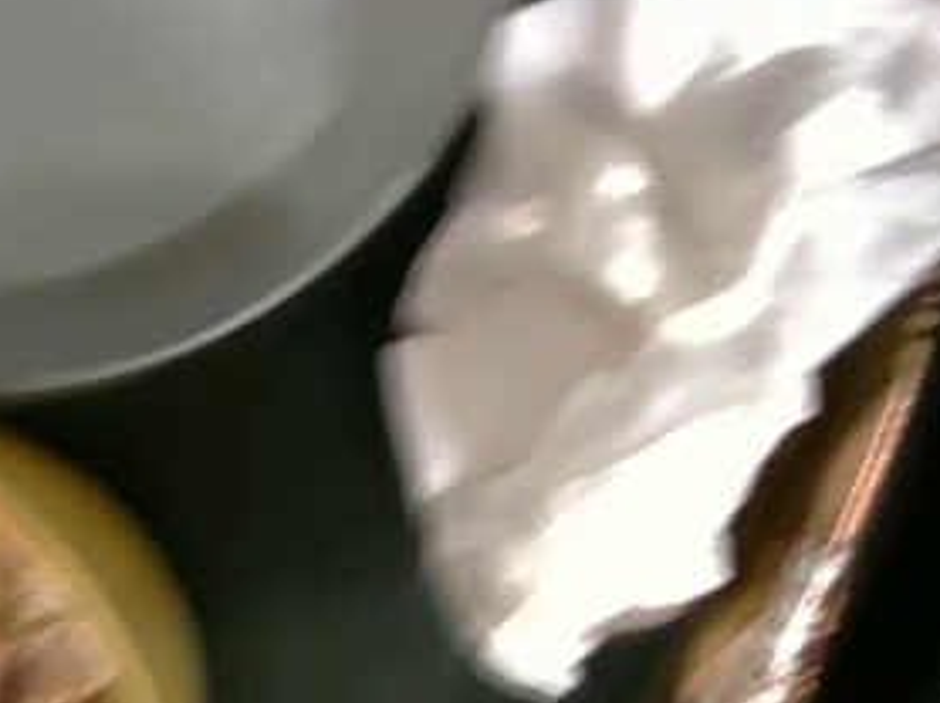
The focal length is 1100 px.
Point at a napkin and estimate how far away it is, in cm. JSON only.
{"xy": [776, 116], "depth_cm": 12.6}
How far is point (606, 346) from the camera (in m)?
0.139
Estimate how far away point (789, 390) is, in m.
0.132
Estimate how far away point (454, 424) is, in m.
0.151
